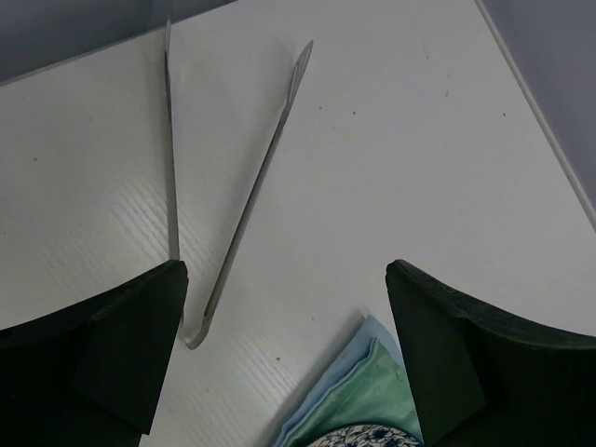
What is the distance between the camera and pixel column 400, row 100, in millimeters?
396
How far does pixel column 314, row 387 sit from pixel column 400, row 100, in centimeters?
30.4
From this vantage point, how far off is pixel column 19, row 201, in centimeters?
23.7
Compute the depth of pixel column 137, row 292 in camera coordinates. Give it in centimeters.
10.7
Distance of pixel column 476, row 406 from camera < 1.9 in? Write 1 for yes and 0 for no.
0
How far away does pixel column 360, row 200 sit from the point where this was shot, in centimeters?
35.3
